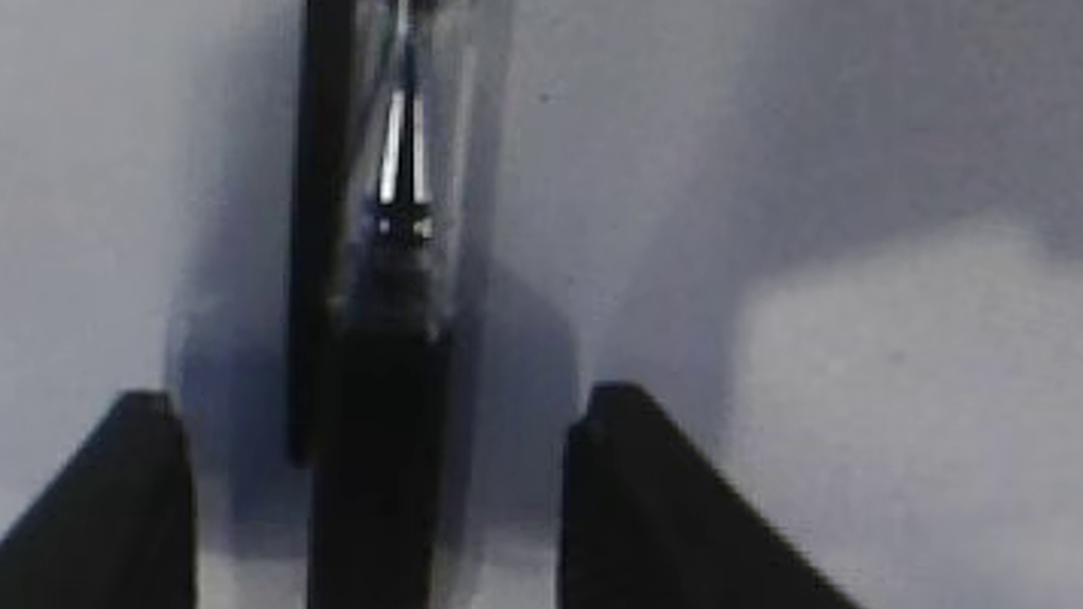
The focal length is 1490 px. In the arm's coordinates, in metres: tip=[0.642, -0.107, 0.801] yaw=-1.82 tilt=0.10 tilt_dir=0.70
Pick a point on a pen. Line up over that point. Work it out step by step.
Pen: at (390, 330)
Where the gripper would land: (365, 431)
Offset right in the image ≈ 0.002 m
Offset up in the image ≈ 0.011 m
Image right, in the arm's axes = (cos(yaw), sin(yaw)) = (cos(-1.82), sin(-1.82)) = (-0.247, -0.969)
Image up, in the arm's axes = (-sin(yaw), cos(yaw)) = (0.969, -0.247)
Move = offset right × image right + offset up × image up = 0.002 × (-0.247, -0.969) + 0.011 × (0.969, -0.247) = (0.010, -0.005) m
New position = tip + move = (0.642, -0.107) + (0.010, -0.005) = (0.652, -0.112) m
Distance to move = √(0.010² + (-0.005)²) = 0.011 m
Lined up before moving (within 0.02 m)? 0.011 < 0.02, so yes
